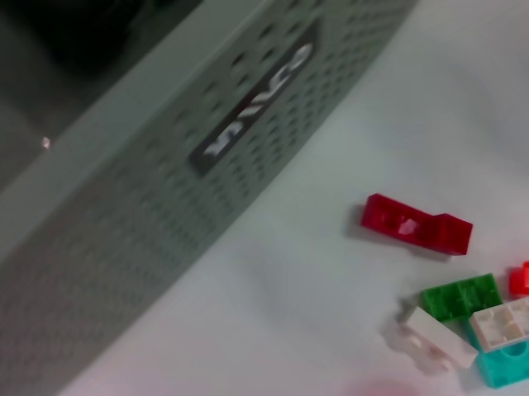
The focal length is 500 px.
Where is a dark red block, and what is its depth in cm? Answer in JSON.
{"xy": [441, 233], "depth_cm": 23.7}
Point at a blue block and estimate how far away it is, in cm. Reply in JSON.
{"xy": [504, 366], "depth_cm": 22.1}
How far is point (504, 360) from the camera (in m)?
0.222
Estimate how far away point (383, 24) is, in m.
0.223
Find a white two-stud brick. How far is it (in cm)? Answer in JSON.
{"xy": [428, 334], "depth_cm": 22.2}
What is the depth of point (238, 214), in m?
0.243
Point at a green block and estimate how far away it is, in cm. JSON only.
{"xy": [456, 300], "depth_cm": 23.1}
